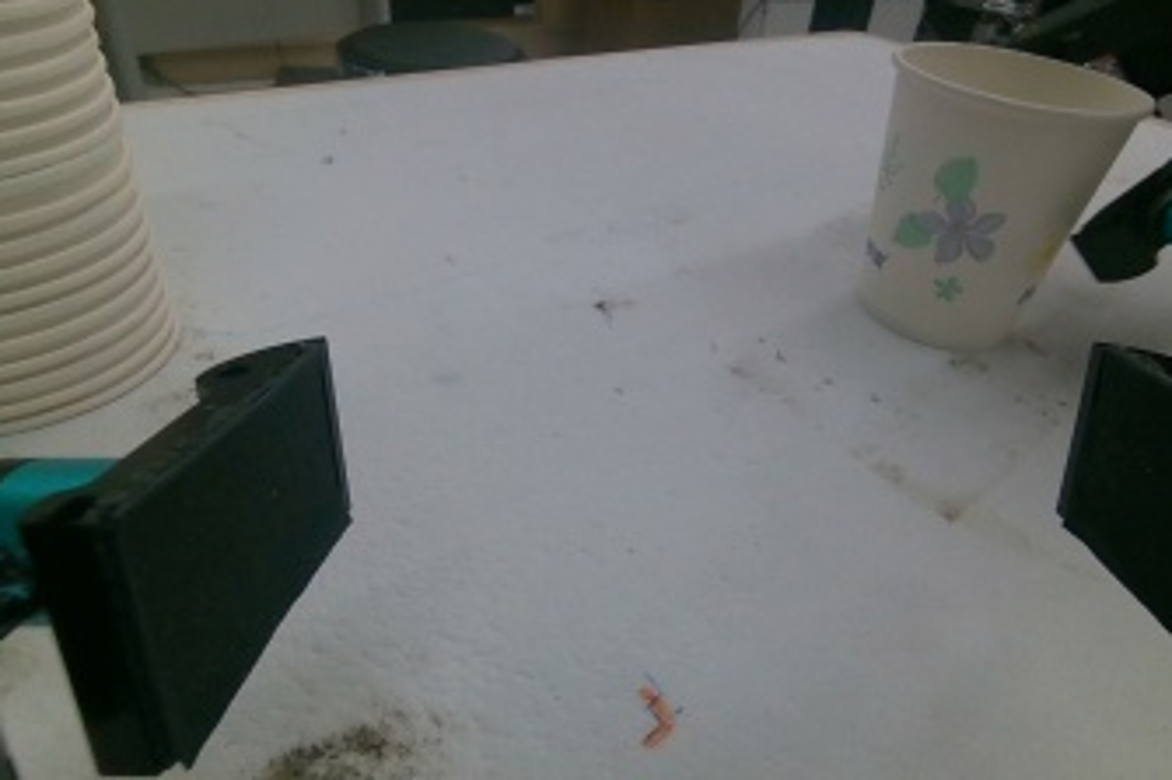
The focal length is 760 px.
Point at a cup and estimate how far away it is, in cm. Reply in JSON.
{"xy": [1012, 124], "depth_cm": 20.0}
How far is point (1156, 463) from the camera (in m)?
0.078
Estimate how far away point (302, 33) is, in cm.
175.7
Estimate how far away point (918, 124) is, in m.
0.217
